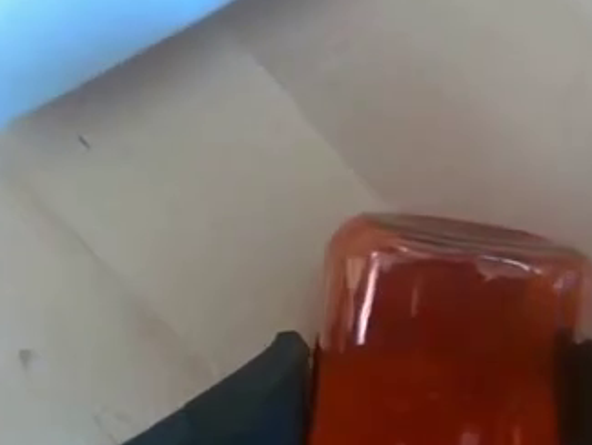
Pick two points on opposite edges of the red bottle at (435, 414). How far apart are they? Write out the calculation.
Physical span ≈ 3.9 cm
Opposite edges: (315, 399), (555, 429)
Span in pixels = √((555 − 315)² + (429 − 399)²) = 242 px
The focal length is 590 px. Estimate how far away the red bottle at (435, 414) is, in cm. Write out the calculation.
Depth = focal length × physical span / span in pixels = 590 × 3.9 / 242 = 9.5 cm
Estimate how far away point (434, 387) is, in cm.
9.3
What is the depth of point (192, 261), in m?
0.109
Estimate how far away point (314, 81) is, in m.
0.102
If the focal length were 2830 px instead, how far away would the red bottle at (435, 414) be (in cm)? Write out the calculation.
Depth = focal length × physical span / span in pixels = 2830 × 3.9 / 242 = 45.6 cm
